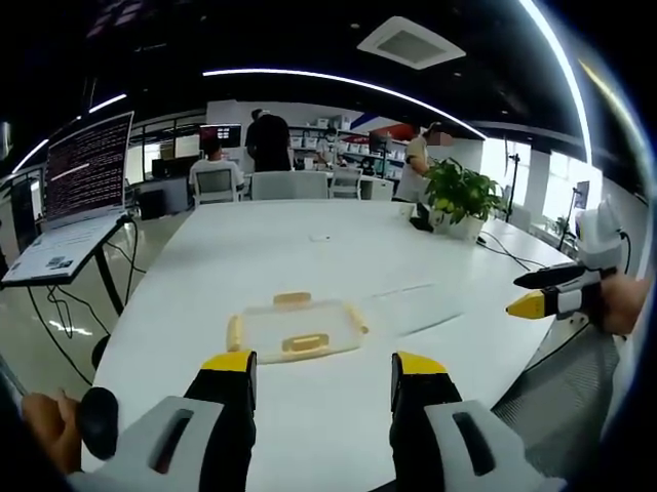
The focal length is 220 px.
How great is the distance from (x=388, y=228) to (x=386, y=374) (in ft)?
2.130

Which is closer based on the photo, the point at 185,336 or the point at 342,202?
the point at 185,336

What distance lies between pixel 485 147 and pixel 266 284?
24.010 feet

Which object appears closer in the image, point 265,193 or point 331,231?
point 331,231

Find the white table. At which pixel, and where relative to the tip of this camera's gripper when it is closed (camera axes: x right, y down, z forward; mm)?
(308, 241), offset (-42, -88, 504)

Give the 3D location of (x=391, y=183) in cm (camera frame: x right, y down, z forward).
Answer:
(113.4, -118.2, 338.9)

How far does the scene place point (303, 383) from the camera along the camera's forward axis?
0.740 ft

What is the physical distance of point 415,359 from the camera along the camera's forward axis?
0.092 meters

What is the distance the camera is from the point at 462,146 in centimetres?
547.2

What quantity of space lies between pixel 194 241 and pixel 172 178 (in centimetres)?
406.5

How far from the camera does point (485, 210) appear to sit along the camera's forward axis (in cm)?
68.8

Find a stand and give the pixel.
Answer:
(107,279)

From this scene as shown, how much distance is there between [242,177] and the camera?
205.4 centimetres

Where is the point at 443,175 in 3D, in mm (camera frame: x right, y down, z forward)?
(489, -321, 746)

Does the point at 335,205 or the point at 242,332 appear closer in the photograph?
the point at 242,332

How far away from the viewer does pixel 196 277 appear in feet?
1.332

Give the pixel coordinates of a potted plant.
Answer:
(459,193)

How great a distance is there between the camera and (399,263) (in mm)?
536

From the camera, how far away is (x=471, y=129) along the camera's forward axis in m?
4.499

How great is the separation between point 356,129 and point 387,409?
6494 millimetres
